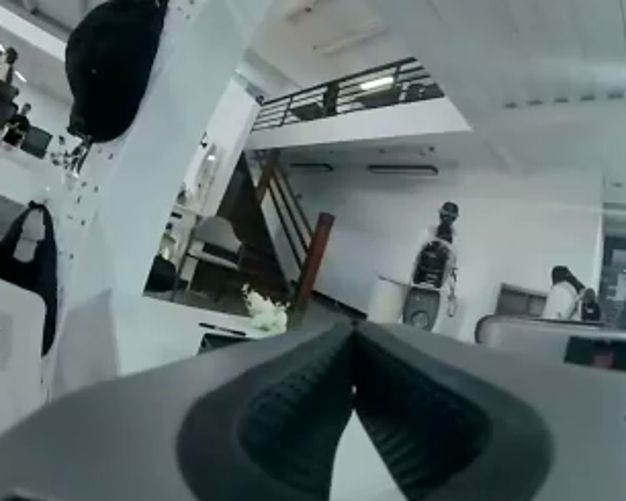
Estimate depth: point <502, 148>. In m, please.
2.764 meters
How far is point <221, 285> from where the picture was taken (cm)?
309.1 centimeters
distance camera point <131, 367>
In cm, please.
55.3 centimeters
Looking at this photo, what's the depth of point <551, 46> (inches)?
57.5 inches
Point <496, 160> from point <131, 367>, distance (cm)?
402.9 centimeters
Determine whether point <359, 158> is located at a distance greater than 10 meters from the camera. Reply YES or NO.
NO
